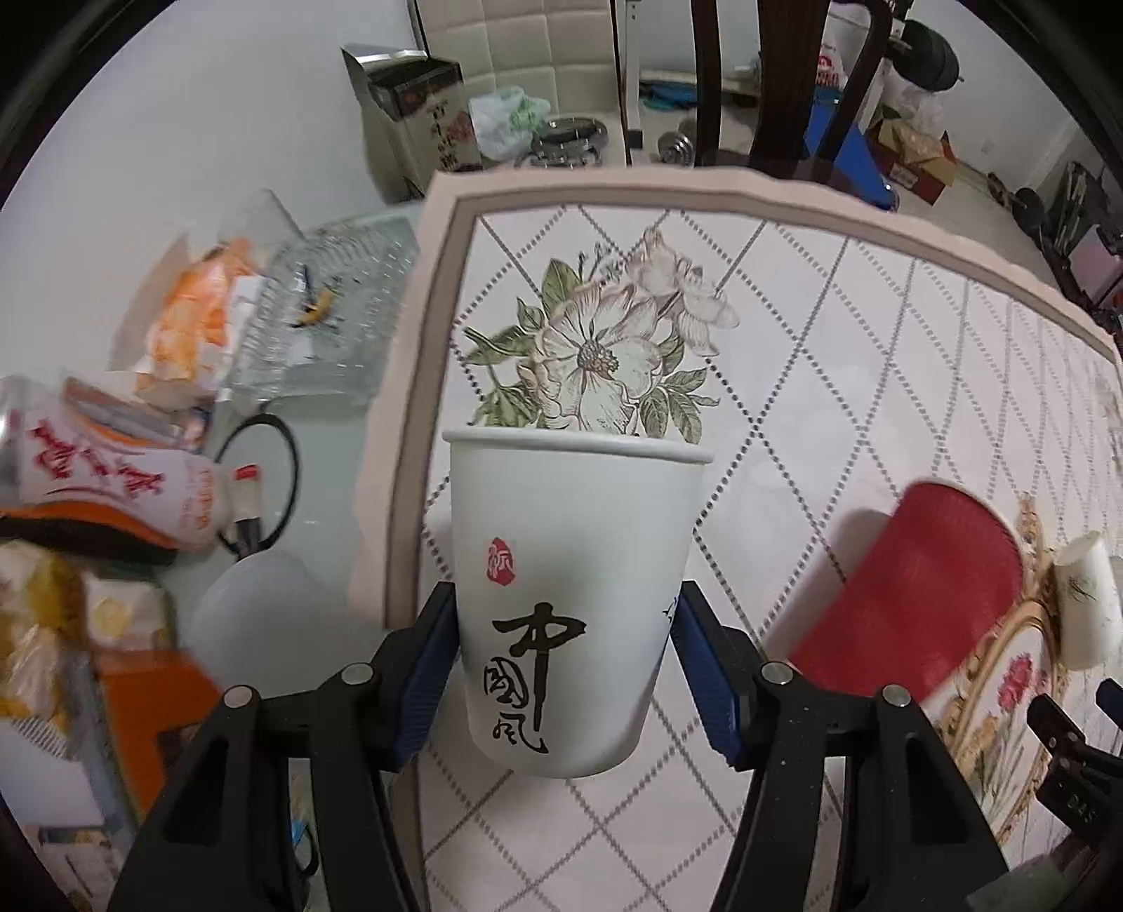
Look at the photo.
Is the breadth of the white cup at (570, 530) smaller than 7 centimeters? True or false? true
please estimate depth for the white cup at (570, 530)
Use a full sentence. The distance from the camera to the white cup at (570, 530) comes out to 8.2 centimeters.
